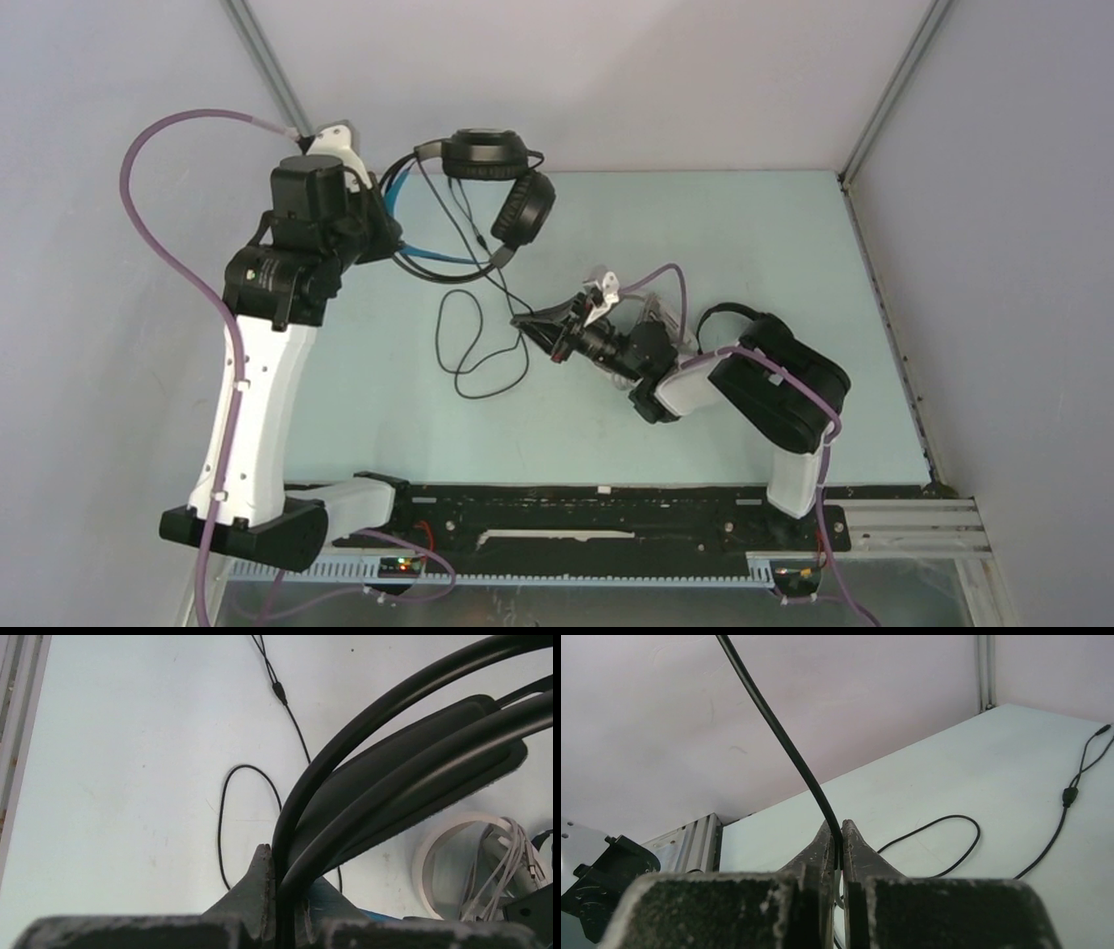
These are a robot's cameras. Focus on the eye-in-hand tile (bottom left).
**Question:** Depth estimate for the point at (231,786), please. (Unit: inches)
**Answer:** ~20.2 in

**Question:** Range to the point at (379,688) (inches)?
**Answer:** ~23.1 in

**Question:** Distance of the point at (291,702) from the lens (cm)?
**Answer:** ~55.4 cm

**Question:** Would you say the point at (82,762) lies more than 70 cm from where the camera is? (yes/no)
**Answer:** No

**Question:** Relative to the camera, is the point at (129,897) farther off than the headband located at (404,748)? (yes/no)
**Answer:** Yes

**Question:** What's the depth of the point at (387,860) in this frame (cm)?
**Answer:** ~52.8 cm

